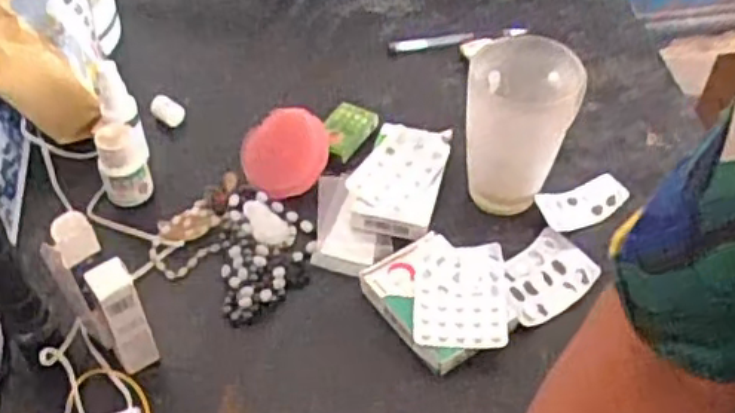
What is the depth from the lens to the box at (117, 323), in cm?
57.9
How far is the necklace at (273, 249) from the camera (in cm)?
65.9
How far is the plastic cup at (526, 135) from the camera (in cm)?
65.4
